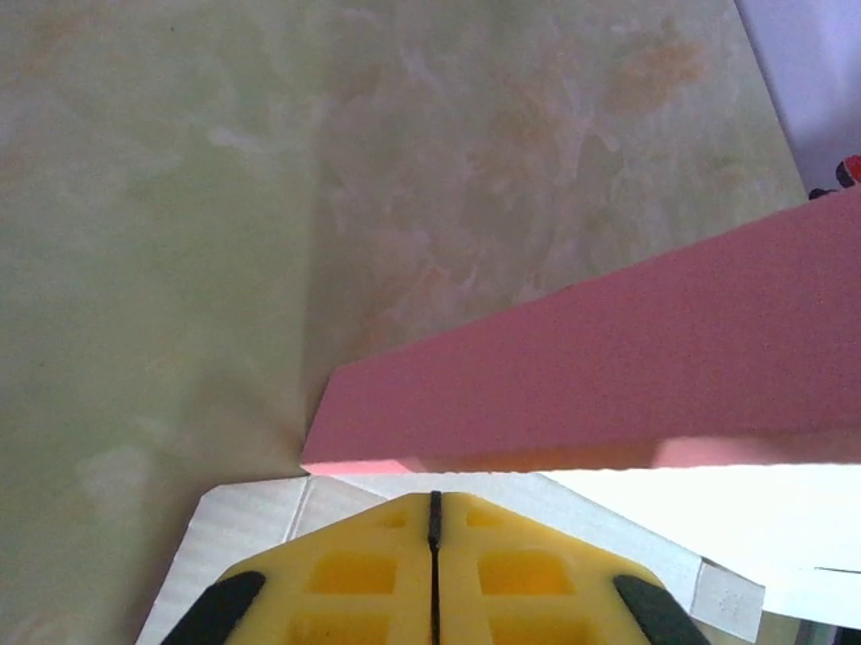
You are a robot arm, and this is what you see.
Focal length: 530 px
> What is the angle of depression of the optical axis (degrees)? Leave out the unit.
51
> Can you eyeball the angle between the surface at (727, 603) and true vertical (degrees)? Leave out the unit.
79
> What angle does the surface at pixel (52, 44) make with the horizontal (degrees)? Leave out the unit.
0
